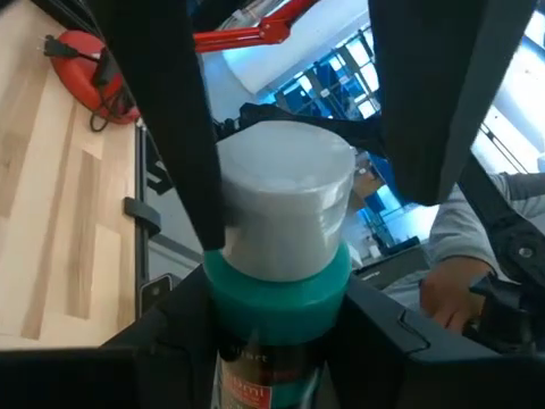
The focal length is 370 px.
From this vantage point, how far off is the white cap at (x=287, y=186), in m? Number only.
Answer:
0.066
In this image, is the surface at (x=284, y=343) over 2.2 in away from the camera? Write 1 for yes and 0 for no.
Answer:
1
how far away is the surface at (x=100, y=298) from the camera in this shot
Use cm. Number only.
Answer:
34.8
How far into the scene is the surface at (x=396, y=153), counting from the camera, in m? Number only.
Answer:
0.081
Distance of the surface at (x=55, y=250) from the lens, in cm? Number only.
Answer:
33.0
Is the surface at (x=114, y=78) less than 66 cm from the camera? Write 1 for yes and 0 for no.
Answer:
1
